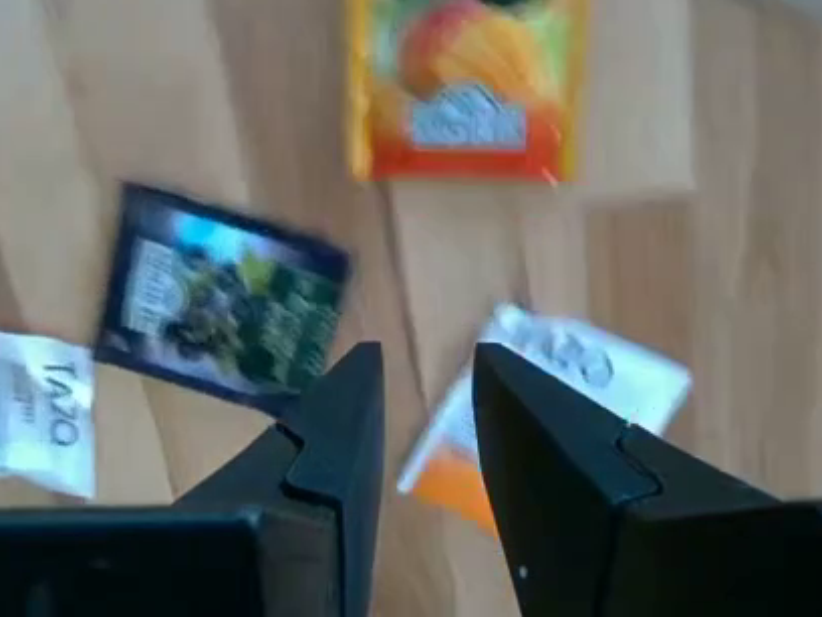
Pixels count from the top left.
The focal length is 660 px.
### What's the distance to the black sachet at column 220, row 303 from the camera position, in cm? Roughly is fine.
21

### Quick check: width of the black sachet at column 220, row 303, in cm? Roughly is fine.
7

